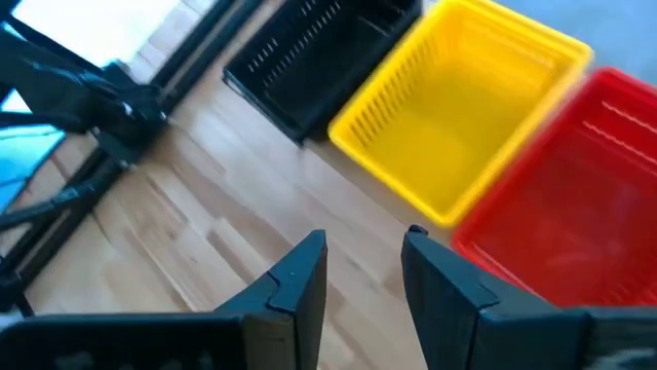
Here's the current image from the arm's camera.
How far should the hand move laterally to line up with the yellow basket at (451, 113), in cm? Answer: 10 centimeters to the right.
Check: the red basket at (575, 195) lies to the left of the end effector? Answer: No.
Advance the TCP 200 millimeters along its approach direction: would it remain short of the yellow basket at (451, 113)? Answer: Yes.
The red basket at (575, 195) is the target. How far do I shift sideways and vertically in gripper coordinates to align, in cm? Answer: 18 centimeters to the right and 4 centimeters down.
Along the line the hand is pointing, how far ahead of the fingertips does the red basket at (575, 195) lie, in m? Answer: 0.14 meters.
